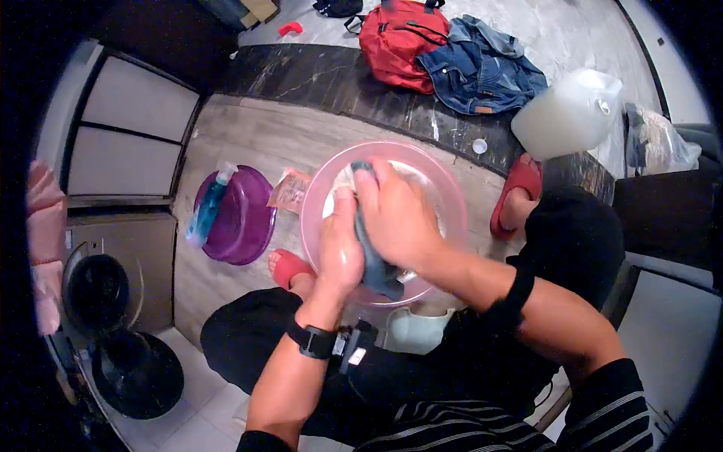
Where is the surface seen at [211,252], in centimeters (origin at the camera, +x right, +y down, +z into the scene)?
(-54.5, 5.1, 63.2)

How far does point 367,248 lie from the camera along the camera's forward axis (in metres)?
0.239

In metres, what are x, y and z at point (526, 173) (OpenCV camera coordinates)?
(0.428, -0.178, 0.528)

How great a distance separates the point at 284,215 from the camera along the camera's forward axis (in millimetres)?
668

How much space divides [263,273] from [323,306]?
585mm

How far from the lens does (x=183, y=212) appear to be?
0.722 m

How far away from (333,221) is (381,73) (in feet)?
1.608

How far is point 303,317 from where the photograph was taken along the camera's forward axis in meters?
0.227

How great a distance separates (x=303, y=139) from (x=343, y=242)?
595 millimetres

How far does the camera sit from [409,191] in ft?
0.720

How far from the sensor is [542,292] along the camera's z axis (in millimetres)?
166

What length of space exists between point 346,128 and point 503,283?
24.24 inches

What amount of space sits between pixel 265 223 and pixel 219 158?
15.32 inches

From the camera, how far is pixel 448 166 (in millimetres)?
587

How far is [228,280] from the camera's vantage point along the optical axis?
712mm

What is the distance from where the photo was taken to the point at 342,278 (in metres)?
0.225

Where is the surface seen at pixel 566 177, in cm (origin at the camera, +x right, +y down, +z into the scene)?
(59.5, -18.3, 50.9)

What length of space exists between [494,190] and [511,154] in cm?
11.7
